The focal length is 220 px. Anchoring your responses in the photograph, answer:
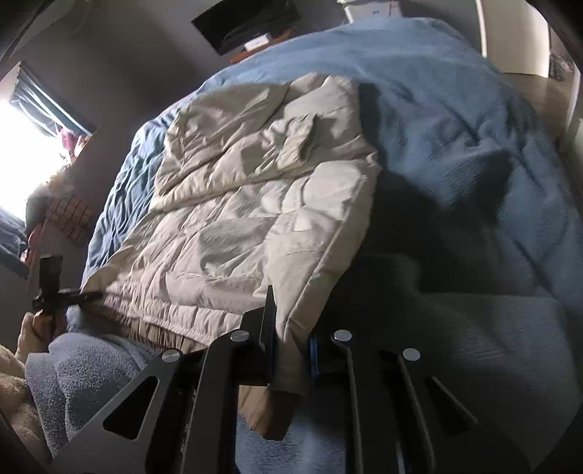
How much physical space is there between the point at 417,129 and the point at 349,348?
34.2 centimetres

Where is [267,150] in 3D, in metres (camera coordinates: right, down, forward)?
(-0.039, -0.150, 0.358)

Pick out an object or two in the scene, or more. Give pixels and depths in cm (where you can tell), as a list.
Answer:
- bright window [26, 156]
- dark screen [247, 22]
- blue bedspread [455, 127]: 25.0 cm

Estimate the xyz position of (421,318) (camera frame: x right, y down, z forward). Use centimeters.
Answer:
(11.6, 7.1, 16.8)

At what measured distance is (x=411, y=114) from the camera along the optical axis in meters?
0.29

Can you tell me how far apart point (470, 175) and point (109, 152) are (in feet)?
8.03

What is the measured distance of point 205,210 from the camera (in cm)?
38.7

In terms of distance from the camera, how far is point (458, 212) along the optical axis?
198 millimetres

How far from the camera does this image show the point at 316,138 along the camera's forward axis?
1.070ft

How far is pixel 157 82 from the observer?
1571 millimetres

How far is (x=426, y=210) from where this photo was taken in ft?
0.73

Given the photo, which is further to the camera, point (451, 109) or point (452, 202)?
point (451, 109)

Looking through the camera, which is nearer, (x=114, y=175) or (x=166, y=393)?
(x=166, y=393)

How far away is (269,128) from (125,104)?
2232 millimetres

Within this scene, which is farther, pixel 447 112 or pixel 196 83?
pixel 196 83

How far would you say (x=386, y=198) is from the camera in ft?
0.86

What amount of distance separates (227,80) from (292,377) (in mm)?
962

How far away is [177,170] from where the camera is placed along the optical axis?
1.474 feet
